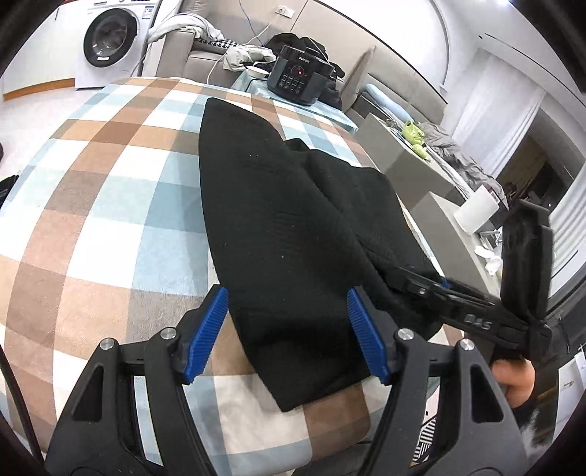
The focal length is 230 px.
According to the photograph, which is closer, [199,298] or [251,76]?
[199,298]

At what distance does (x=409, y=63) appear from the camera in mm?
2370

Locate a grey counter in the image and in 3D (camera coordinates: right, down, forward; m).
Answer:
[440,219], at (0.382, -0.028, 0.475)

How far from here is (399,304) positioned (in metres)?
0.180

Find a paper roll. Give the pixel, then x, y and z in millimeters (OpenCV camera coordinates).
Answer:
(475, 216), at (506, -38, 455)

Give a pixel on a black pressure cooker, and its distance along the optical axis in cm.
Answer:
(299, 79), 89.4 cm

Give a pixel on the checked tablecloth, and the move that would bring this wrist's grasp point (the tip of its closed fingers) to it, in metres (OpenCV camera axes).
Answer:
(110, 190), offset (-0.198, -0.080, 0.063)

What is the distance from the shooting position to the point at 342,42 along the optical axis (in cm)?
210.0

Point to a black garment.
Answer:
[279,204]

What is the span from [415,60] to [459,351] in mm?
4143

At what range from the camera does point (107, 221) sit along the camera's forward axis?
0.173 metres

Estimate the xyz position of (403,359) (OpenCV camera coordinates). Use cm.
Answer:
(4.2, 4.6, 6.4)

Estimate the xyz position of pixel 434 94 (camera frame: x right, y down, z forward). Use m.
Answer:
(2.526, -2.346, 2.780)

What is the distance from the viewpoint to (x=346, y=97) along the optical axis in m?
2.682

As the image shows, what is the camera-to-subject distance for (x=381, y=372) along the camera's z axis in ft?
0.216

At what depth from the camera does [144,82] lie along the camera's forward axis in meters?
0.389

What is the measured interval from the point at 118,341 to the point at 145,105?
1.349 feet

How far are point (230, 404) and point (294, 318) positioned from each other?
0.087 meters

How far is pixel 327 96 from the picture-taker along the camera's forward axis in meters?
1.275

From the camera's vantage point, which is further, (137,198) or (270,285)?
(137,198)

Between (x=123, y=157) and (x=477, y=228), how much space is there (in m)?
0.783

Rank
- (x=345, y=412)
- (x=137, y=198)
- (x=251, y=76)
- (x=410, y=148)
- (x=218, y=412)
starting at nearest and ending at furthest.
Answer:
(x=218, y=412)
(x=345, y=412)
(x=137, y=198)
(x=410, y=148)
(x=251, y=76)

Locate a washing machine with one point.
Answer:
(110,37)
